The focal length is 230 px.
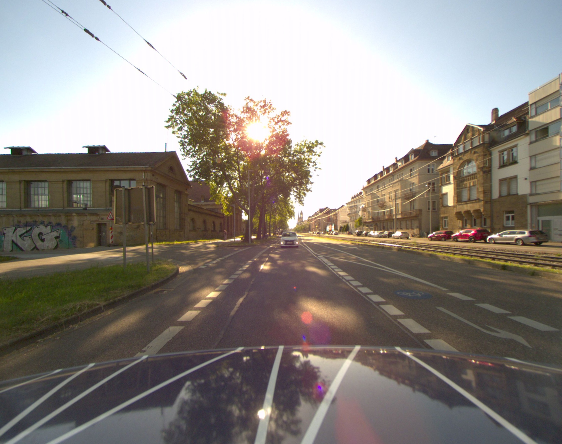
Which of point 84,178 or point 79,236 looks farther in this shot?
point 84,178

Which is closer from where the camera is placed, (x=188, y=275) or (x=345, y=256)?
(x=188, y=275)

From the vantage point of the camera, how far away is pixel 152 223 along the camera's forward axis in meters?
7.19

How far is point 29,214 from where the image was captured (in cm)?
1939

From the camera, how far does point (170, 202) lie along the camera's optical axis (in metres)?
27.8

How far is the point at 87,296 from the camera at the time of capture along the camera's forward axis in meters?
5.18

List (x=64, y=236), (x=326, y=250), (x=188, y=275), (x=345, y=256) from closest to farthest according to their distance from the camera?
(x=188, y=275)
(x=345, y=256)
(x=326, y=250)
(x=64, y=236)

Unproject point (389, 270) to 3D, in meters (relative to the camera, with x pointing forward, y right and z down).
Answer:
(8.38, 4.07, 1.84)

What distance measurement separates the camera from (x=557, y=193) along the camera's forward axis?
21930mm

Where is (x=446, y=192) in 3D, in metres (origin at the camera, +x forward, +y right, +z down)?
(37.48, 27.28, -4.79)

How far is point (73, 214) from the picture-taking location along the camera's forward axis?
19.3 metres

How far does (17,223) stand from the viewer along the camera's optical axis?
19.6 metres

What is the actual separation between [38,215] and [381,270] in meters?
26.9

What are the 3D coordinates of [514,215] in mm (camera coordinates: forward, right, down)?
(26082, 27036, -655)

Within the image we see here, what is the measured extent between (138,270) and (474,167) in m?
40.2

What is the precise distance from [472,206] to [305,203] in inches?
935

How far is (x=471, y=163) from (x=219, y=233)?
45.1 metres

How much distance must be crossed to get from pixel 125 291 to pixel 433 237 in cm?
3849

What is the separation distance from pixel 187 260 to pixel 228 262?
2.38 m

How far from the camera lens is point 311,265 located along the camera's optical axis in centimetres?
1028

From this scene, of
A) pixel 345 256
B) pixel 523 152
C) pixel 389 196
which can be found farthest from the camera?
pixel 389 196

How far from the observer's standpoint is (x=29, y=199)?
24.4 meters

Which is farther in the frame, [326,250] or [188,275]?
[326,250]
